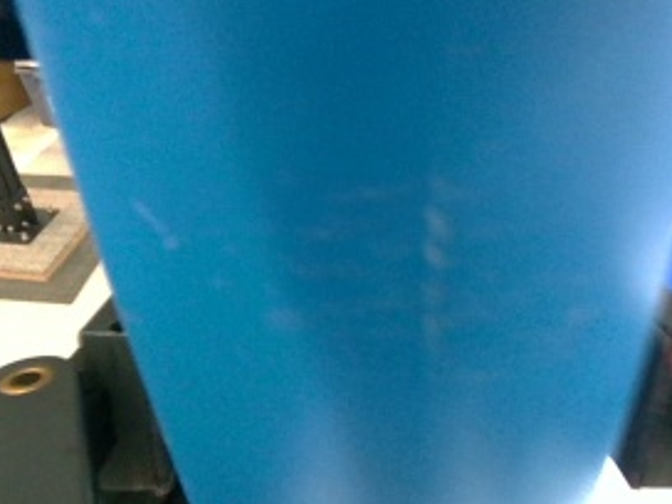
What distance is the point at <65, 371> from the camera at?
6.8 cm.

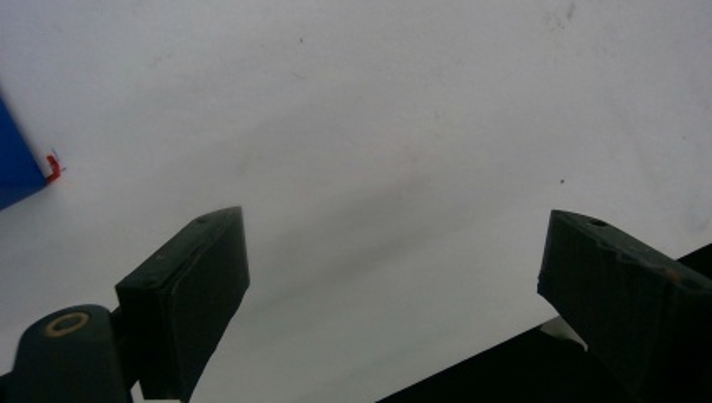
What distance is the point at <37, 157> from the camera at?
14.4 cm.

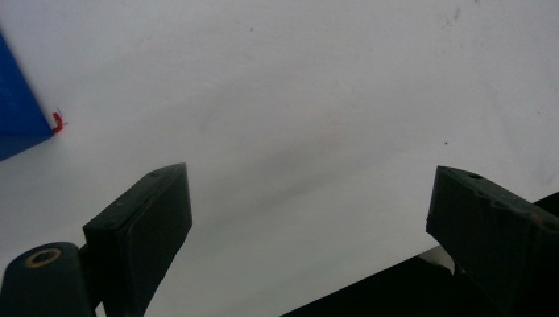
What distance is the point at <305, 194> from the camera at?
16.0 cm.

